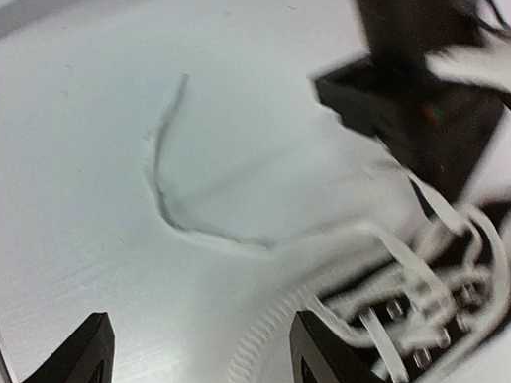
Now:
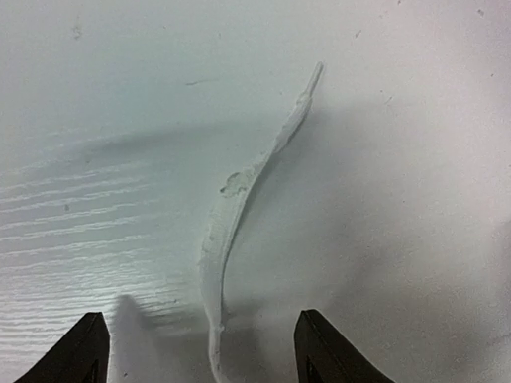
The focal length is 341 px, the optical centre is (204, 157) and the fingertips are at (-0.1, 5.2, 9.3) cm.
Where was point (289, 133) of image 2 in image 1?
[173, 107]
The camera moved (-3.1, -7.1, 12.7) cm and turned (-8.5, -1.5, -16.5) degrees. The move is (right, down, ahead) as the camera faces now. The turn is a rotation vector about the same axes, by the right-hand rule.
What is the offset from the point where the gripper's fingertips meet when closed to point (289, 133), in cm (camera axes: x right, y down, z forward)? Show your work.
Same point in image 1: (173, 107)
Lens distortion: small
Without the rotation = (173, 107) rotated by (8.5, 1.5, 16.5) degrees = (204, 49)
Disparity in x = 204 - 289 = -85 px
Pixels from centre = 204 - 204 = 0 px
Depth = (focal length · move right - pixels from centre · move ahead) / disparity = (341 · (-3.1) - 0 · 12.7) / (-85) = (-1057.1 - 0) / (-85) = -1057.1 / (-85) = 12.4 cm
Right of the camera = (x - centre x) · depth / focal length = (289 - 204) · 12.4 / 341 = 3.1 cm
Down from the camera = (y - centre y) · depth / focal length = (133 - 157) · 12.4 / 341 = -0.9 cm
Offset = (right, down, depth) - fingertips = (3.1, -0.9, 12.4) - (-0.1, 5.2, 9.3) = (3.2, -6.1, 3.1) cm
Is that point where the fingertips would close? no
